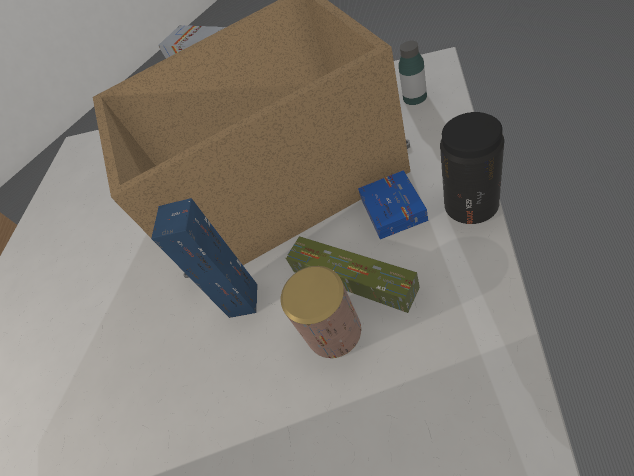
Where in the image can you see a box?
[205,257]

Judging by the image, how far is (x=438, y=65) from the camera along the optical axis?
2.752 feet

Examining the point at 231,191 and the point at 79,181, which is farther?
the point at 79,181

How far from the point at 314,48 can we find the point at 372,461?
642 mm

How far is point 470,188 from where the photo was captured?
547 millimetres

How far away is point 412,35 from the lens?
2600 mm

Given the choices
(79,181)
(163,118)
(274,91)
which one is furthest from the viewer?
(79,181)

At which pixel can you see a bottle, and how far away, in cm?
(412,74), 74.1 cm

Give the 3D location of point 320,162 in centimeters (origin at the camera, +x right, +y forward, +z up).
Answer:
(0.5, 60.7, 10.5)

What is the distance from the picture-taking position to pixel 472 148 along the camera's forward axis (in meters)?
0.502

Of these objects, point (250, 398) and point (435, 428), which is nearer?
point (435, 428)

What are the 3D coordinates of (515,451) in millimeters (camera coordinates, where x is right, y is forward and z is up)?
(201, 442, -216)

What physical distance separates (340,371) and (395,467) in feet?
0.402

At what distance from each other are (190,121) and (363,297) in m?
0.430

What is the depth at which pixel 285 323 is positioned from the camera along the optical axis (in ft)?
1.971

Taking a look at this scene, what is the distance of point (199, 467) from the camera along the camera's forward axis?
519mm

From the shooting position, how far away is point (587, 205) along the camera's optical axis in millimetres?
1633

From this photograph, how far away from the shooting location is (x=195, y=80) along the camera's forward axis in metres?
0.708

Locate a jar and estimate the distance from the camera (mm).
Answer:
(472,166), 516 mm

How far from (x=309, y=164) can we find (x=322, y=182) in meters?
0.043
